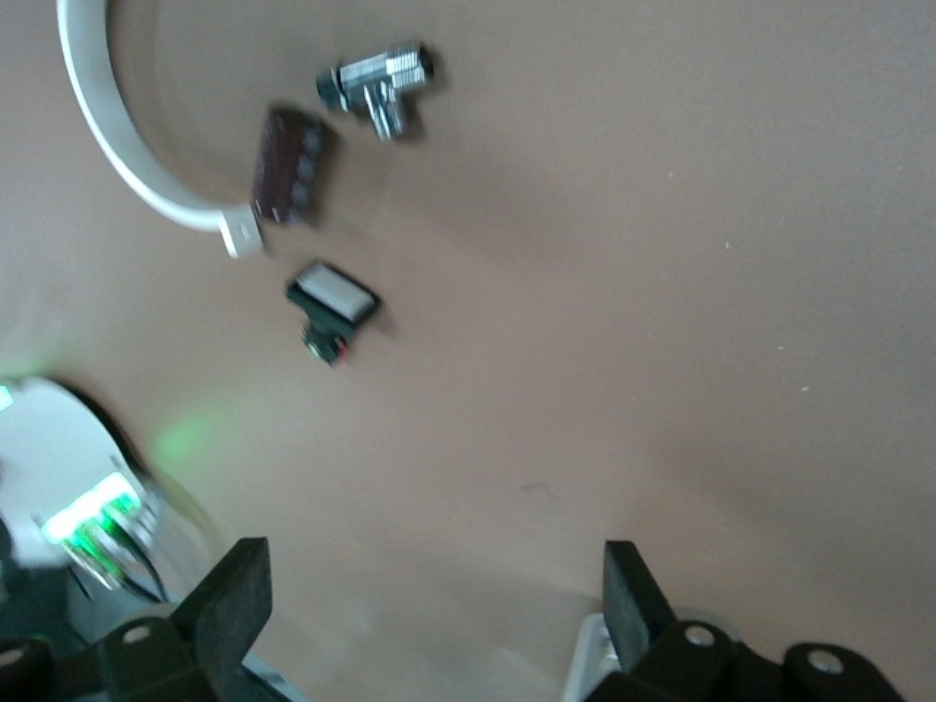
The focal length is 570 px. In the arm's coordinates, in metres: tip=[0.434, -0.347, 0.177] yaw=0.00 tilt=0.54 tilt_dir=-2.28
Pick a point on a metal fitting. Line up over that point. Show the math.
Metal fitting: at (376, 84)
Going straight down, the gripper lands at: (573, 321)
Gap right in the picture ≈ -0.099 m
Gap up in the picture ≈ 0.122 m
Picture right, in the arm's axes = (cos(yaw), sin(yaw)) = (cos(0.00), sin(0.00)) = (1.000, 0.000)
Picture up, in the arm's axes = (-sin(yaw), cos(yaw)) = (0.000, 1.000)
Move = gap right × picture right + gap up × picture up = -0.099 × (1.000, 0.000) + 0.122 × (0.000, 1.000) = (-0.099, 0.122) m
Goal = tip + move = (0.434, -0.347) + (-0.099, 0.122) = (0.335, -0.225) m
Length of the move = √((-0.099)² + 0.122²) = 0.157 m
Lined up before moving (within 0.02 m)? 0.157 ≥ 0.02, so no
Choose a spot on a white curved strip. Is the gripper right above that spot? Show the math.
White curved strip: at (117, 139)
Going straight down, the gripper lands at: (573, 321)
Gap right in the picture ≈ -0.297 m
Gap up in the picture ≈ 0.091 m
Picture right, in the arm's axes = (cos(yaw), sin(yaw)) = (cos(0.00), sin(0.00)) = (1.000, 0.000)
Picture up, in the arm's axes = (-sin(yaw), cos(yaw)) = (0.000, 1.000)
Move = gap right × picture right + gap up × picture up = -0.297 × (1.000, 0.000) + 0.091 × (0.000, 1.000) = (-0.297, 0.091) m
Goal = tip + move = (0.434, -0.347) + (-0.297, 0.091) = (0.137, -0.256) m
Length of the move = √((-0.297)² + 0.091²) = 0.311 m
Lined up (within 0.02 m)? 0.311 ≥ 0.02, so no
